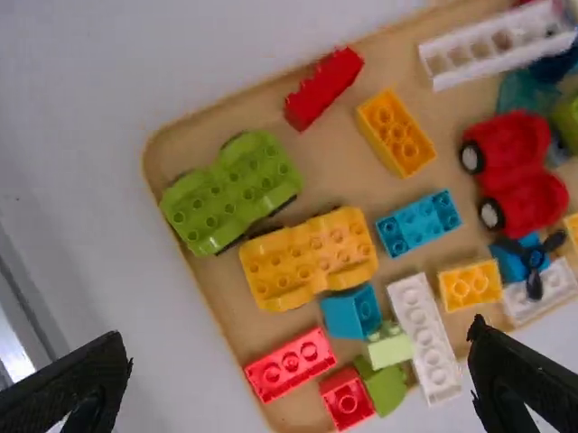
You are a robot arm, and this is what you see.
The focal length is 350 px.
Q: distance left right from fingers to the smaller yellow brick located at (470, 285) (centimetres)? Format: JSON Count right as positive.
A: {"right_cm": 13.3}
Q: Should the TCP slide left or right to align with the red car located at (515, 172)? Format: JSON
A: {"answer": "right"}
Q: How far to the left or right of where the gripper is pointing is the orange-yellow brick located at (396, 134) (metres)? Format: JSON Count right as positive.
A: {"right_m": 0.077}
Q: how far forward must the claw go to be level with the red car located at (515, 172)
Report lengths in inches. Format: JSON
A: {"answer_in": 7.5}
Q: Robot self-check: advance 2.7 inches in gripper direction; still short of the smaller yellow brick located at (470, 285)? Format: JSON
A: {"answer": true}
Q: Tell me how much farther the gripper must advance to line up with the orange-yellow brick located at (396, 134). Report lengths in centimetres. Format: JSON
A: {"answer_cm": 20.3}
